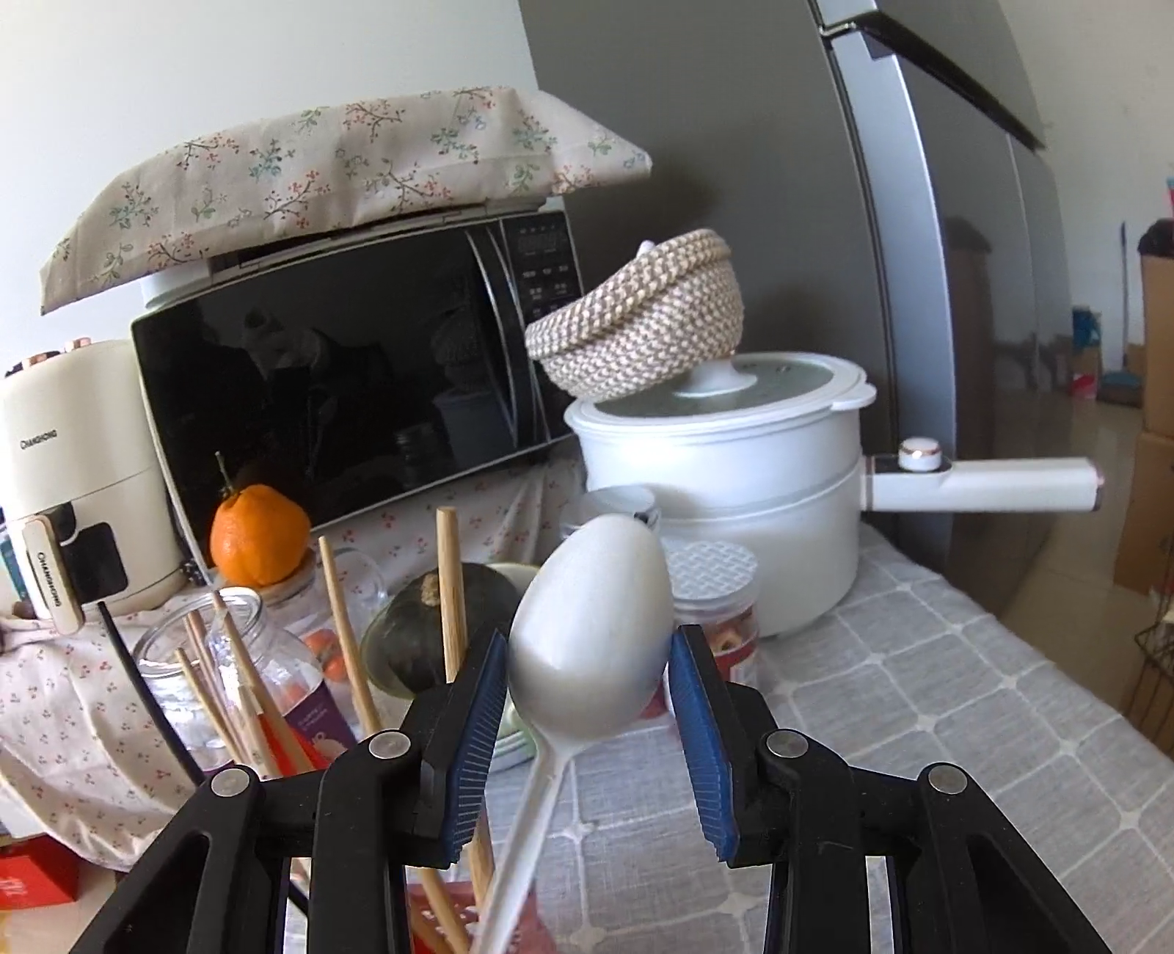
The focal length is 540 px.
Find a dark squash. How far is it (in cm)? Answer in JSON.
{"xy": [401, 647], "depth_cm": 31.3}
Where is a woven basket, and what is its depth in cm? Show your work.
Position in the image: (666, 312)
Edge pixels: (617, 272), (662, 381)
Size in pixels = √((662 − 617)² + (381 − 272)²) = 118 px
Real size ≈ 8.0 cm
Depth = focal length × real size / size in pixels = 540 × 8.0 / 118 = 36.6 cm
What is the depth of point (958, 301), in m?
0.404
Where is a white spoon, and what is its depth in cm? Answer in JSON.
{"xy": [593, 624], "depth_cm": 11.6}
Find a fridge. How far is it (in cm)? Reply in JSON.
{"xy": [862, 147], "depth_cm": 39.0}
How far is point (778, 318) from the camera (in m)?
0.567
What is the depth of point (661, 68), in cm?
53.9
